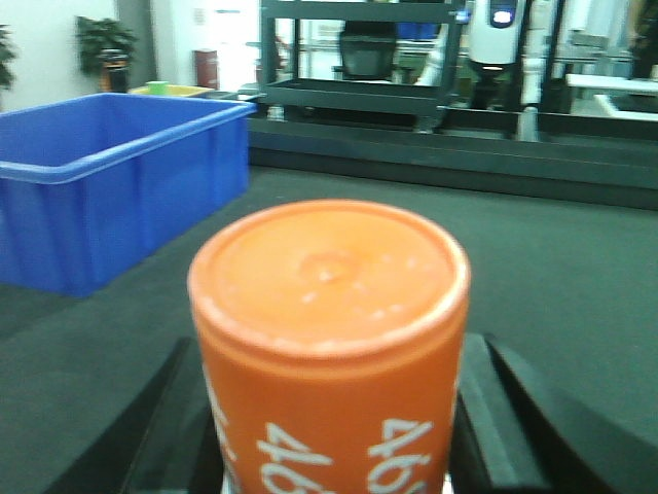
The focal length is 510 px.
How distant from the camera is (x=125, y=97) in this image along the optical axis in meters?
1.15

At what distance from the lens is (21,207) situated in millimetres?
618

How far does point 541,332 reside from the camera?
58.7cm

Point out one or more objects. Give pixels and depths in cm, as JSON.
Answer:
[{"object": "orange capacitor", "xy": [329, 339], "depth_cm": 7.0}, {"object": "dark conveyor belt", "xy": [555, 279], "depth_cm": 70.2}]

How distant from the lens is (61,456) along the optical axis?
0.49 m

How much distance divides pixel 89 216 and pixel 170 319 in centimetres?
16.3

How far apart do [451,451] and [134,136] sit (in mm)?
1187

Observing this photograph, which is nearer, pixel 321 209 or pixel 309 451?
pixel 309 451

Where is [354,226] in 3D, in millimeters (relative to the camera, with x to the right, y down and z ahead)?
(4, 0, 86)

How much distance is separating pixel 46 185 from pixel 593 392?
26.12 inches

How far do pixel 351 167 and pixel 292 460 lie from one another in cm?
104.2

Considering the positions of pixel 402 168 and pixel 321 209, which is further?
pixel 402 168

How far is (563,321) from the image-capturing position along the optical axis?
60.8 cm

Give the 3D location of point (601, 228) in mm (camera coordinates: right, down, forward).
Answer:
(445, -1, 841)

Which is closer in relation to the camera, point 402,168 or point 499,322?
point 499,322

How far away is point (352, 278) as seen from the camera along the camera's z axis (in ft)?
0.25

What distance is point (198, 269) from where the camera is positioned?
0.08 m

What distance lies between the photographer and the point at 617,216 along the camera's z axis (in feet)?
2.87
